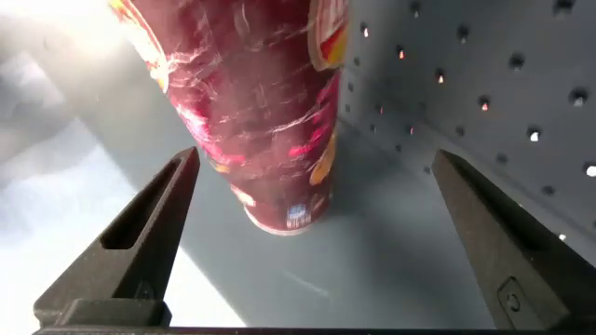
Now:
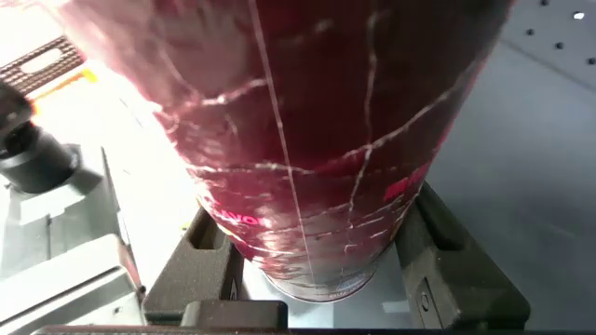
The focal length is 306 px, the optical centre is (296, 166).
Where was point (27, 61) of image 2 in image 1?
out of view
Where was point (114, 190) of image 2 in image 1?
out of view
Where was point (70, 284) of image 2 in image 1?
out of view
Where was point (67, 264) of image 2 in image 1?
out of view
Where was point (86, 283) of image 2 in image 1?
out of view
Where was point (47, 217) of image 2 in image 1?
out of view
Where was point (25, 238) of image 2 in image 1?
out of view
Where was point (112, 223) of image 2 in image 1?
out of view
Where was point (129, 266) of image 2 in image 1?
out of view
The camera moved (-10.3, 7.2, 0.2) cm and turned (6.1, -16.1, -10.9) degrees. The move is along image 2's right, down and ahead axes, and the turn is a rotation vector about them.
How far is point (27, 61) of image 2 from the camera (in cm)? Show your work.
Same point in image 1: out of view, so can't triangulate
Depth by eye ~ 61.0 cm
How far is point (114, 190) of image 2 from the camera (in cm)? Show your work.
Same point in image 1: out of view, so can't triangulate
Depth by eye ~ 47.0 cm
